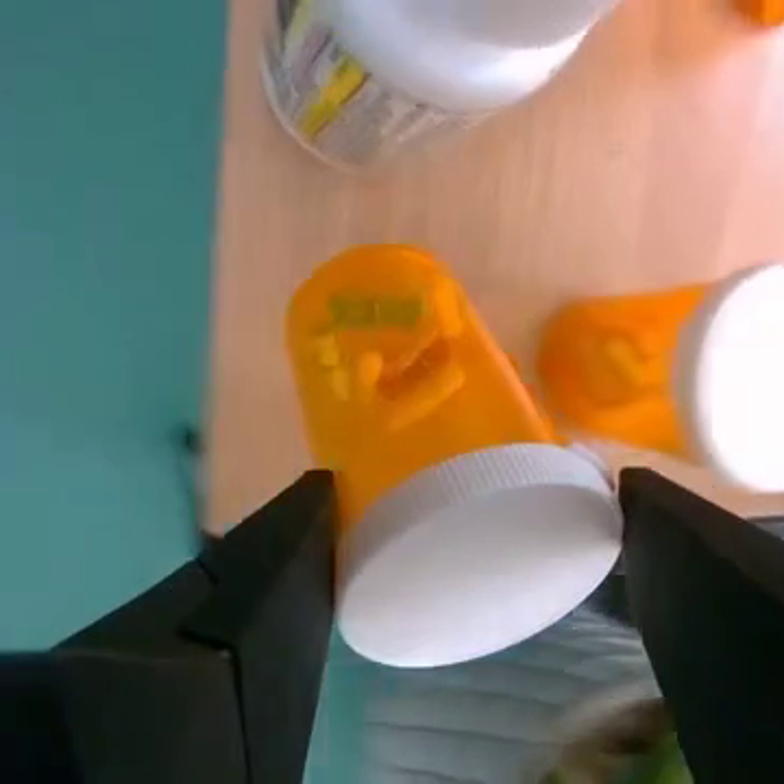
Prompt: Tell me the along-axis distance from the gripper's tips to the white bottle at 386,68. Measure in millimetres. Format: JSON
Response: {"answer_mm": 27}

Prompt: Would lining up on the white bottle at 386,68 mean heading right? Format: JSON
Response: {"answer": false}

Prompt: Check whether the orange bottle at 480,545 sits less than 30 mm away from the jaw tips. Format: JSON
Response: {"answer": true}

